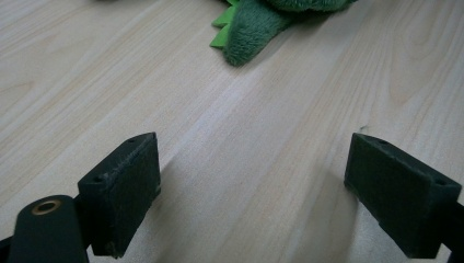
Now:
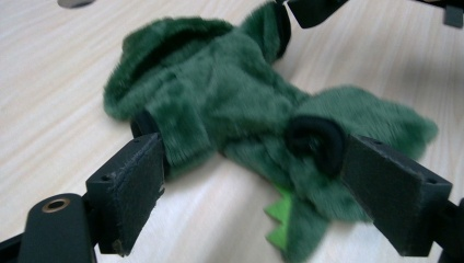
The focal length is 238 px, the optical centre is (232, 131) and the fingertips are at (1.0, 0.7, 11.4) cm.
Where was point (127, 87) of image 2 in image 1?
out of view
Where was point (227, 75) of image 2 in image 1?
out of view
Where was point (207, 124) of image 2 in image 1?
out of view
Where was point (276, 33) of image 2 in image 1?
out of view
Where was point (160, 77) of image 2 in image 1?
out of view
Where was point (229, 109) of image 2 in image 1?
out of view
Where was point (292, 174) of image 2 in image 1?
out of view
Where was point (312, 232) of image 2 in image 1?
[256, 20]
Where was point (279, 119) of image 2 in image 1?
out of view
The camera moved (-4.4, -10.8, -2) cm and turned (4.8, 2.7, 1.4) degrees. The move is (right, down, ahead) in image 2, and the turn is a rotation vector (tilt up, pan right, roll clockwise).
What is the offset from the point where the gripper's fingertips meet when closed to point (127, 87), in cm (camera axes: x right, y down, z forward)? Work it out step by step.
Same point in image 1: out of view, so can't triangulate
Estimated depth ≈ 19.9 cm
Right of the camera = (x - centre x) * depth / focal length = (127 - 232) * 19.9 / 238 = -8.8 cm
Down from the camera = (y - centre y) * depth / focal length = (87 - 131) * 19.9 / 238 = -3.7 cm
From the fingertips = (right, down, depth) - fingertips = (-8.8, -3.7, 19.9) - (1.0, 0.7, 11.4) = (-9.8, -4.4, 8.5) cm
If I closed now, would that point be between the fingertips? no
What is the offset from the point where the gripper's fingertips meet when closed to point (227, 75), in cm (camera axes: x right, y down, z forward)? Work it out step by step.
Same point in image 1: out of view, so can't triangulate
Estimated depth ≈ 17.2 cm
Right of the camera = (x - centre x) * depth / focal length = (227 - 232) * 17.2 / 238 = -0.4 cm
Down from the camera = (y - centre y) * depth / focal length = (75 - 131) * 17.2 / 238 = -4.0 cm
From the fingertips = (right, down, depth) - fingertips = (-0.4, -4.0, 17.2) - (1.0, 0.7, 11.4) = (-1.4, -4.7, 5.8) cm
If I closed now, would that point be between the fingertips? no
